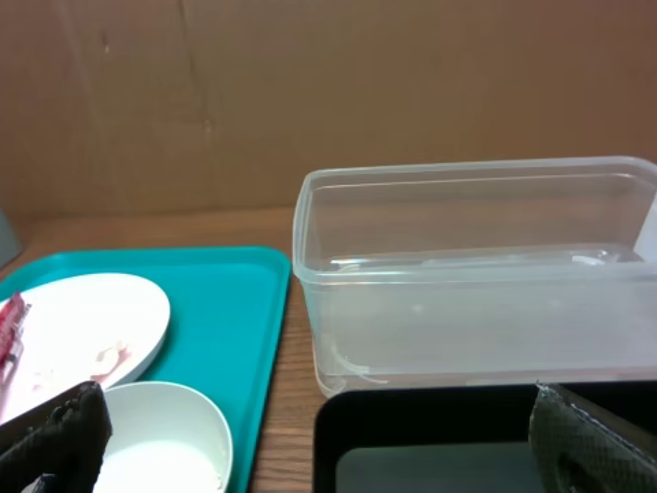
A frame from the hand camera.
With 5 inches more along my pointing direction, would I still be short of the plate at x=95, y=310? Yes.
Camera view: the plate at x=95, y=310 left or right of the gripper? In this image, the plate at x=95, y=310 sits on the gripper's left.
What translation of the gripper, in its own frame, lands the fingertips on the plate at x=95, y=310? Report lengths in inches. In the gripper frame, the offset from the fingertips to the plate at x=95, y=310 is 8.3 inches to the left, 6.2 inches down and 11.0 inches forward.
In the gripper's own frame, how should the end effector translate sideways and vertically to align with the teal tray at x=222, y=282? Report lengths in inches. The sideways and vertical offset from the gripper's axis to the teal tray at x=222, y=282 is 4.0 inches to the left and 6.2 inches down.
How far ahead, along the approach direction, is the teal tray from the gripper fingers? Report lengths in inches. The forward distance from the fingertips along the gripper's axis to the teal tray is 13.0 inches.
